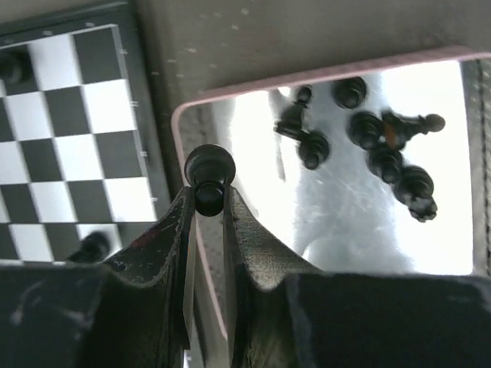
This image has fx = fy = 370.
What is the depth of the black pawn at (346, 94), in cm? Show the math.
Real size ≈ 2.1 cm
Edges: (332, 97), (366, 90)
Size in the image = √((366 − 332)² + (97 − 90)²) = 35 px
Depth = focal length × real size ÷ size in the image = 370 × 2.1 ÷ 35 = 22.2 cm
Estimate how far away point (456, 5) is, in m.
0.205
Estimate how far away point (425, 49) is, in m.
0.215
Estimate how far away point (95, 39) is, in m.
0.249
